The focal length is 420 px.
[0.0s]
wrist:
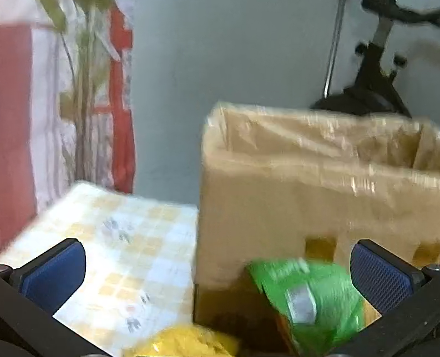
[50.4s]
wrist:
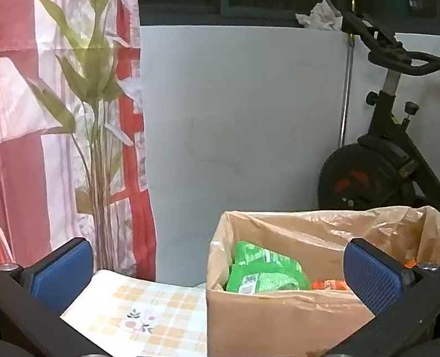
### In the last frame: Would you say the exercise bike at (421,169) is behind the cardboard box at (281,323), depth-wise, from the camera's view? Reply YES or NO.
YES

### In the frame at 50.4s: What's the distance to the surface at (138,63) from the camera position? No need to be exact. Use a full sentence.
The image puts the surface at (138,63) at a depth of 93 cm.

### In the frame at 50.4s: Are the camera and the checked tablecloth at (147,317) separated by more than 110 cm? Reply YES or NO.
NO

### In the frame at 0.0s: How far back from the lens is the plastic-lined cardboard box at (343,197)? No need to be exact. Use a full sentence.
From the lens, the plastic-lined cardboard box at (343,197) is about 34 cm away.

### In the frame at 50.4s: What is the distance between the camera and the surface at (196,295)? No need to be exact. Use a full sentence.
The distance from the camera to the surface at (196,295) comes out to 73 cm.

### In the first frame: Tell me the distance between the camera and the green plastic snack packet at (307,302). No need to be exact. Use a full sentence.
Along the camera's viewing axis, the green plastic snack packet at (307,302) is 28 cm out.

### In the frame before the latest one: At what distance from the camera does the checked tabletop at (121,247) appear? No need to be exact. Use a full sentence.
The checked tabletop at (121,247) is at a depth of 59 cm.

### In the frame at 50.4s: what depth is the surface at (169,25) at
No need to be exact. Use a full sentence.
The z-distance from the camera to the surface at (169,25) is 130 cm.

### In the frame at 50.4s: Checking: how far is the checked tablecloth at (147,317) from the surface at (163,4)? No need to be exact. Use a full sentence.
The distance of the checked tablecloth at (147,317) from the surface at (163,4) is about 115 cm.

